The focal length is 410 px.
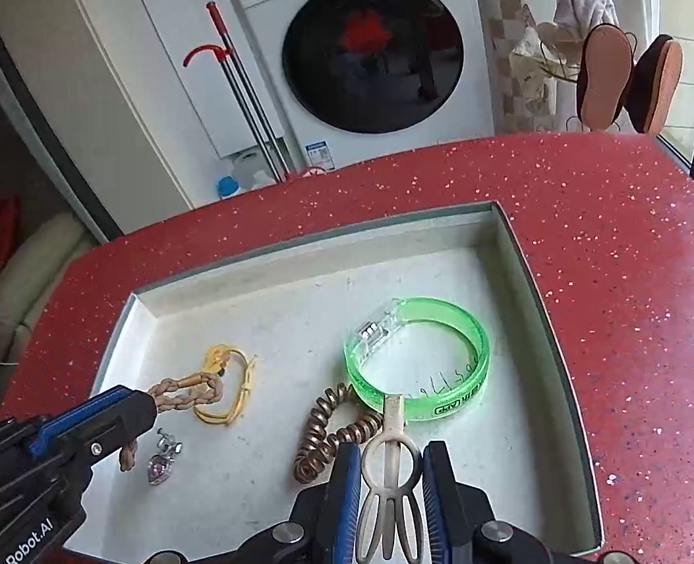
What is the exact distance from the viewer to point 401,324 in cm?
22.8

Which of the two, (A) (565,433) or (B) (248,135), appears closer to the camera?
(A) (565,433)

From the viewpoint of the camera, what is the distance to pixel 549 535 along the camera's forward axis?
0.435ft

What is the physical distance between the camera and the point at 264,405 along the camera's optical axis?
0.745 ft

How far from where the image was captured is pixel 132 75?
82.7 centimetres

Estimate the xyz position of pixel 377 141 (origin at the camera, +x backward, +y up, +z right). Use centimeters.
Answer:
(-119.5, 43.2, 8.4)

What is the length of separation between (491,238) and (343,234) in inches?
3.87

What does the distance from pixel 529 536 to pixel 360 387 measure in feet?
0.429

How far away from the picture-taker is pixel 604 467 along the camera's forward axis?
5.78 inches

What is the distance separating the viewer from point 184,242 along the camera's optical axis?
0.404 meters

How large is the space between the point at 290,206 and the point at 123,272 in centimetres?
21.0

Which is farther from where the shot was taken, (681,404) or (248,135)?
(248,135)

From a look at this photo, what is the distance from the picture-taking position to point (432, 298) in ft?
0.730

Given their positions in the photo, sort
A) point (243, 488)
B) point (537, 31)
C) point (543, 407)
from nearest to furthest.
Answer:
point (543, 407) < point (243, 488) < point (537, 31)

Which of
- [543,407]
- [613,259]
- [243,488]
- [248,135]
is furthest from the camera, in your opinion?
[248,135]

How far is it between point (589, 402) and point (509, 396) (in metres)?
0.043

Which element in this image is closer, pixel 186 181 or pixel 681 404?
pixel 681 404

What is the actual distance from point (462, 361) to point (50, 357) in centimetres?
42.8

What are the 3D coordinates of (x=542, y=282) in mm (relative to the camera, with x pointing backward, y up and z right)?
(-233, 3, 121)

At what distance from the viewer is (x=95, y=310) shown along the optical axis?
15.09 inches

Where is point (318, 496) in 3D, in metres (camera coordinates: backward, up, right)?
(-0.086, -0.050, -0.008)

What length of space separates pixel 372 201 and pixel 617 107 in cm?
64.3

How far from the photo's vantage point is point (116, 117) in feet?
2.732
